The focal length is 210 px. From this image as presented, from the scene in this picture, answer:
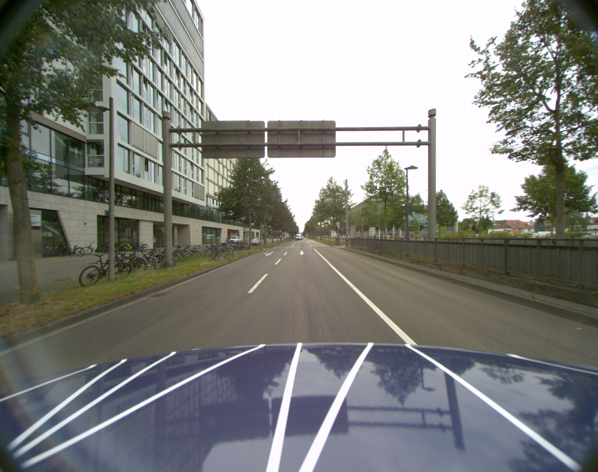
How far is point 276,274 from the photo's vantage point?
941cm

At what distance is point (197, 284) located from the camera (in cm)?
804

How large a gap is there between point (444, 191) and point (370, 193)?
3860 cm

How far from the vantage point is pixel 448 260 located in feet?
24.3

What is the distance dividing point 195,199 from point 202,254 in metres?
22.5

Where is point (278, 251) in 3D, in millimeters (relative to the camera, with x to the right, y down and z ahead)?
(-2469, 1446, 23860)

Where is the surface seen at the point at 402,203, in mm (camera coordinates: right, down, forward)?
(15765, -5314, 32368)

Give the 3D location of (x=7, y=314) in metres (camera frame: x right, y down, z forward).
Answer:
(-6.42, 1.67, 4.61)

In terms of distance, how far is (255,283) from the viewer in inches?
303

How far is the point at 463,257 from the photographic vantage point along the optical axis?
6.85 m

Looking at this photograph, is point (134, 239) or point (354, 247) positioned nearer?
point (354, 247)

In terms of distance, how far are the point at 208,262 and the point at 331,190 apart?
27.5m

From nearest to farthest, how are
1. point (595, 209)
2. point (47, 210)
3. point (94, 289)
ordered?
point (94, 289), point (47, 210), point (595, 209)

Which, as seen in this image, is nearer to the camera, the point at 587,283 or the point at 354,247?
the point at 587,283

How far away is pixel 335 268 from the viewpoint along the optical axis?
10.4 metres

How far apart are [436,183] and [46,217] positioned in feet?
92.0

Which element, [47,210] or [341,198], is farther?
[341,198]

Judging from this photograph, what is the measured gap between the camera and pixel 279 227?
207 feet

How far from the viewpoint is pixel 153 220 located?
26.9m

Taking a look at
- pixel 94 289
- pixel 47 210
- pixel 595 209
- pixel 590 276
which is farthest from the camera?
pixel 595 209

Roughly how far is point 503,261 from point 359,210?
60.8m

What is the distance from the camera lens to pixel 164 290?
6.85m

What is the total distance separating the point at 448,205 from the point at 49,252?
5841 cm
